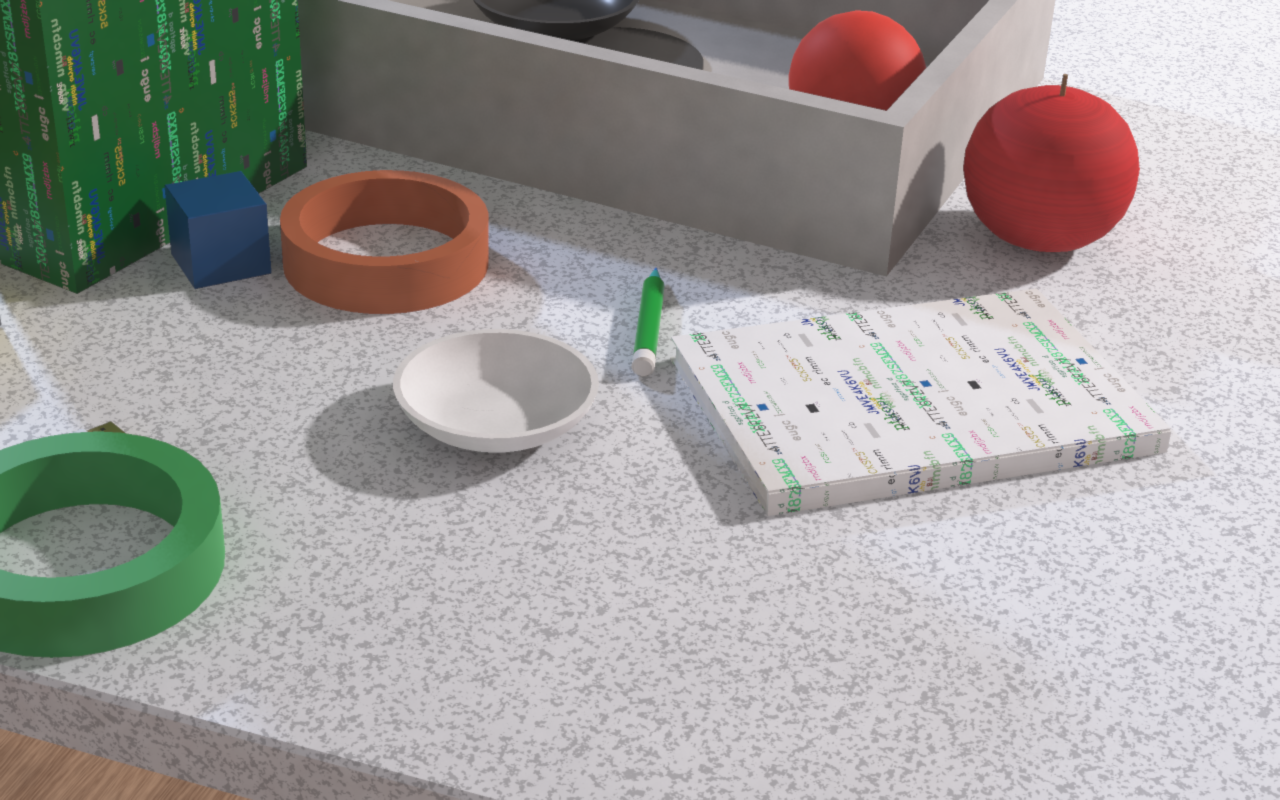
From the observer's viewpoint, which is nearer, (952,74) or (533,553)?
(533,553)

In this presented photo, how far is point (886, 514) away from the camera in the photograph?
2.541ft

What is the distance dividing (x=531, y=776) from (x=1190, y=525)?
11.25 inches

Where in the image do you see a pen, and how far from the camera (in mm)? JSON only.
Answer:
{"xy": [648, 325], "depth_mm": 869}

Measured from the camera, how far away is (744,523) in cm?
76.6

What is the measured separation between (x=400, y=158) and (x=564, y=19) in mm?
180

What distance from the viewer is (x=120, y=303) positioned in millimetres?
887

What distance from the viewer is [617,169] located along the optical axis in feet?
3.181

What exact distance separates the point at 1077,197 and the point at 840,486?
22.2cm

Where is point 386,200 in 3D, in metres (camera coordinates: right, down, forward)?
(-0.119, -0.094, 0.952)

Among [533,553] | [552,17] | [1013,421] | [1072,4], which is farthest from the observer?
[1072,4]

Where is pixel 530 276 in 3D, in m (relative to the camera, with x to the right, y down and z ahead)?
(-0.050, -0.056, 0.921)

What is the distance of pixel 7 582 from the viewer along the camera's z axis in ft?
2.237

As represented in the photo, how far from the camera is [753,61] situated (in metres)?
1.130

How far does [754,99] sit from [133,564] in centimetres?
37.2

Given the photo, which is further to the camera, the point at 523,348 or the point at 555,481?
the point at 523,348

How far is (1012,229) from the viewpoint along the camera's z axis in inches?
36.72

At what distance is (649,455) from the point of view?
31.59 inches
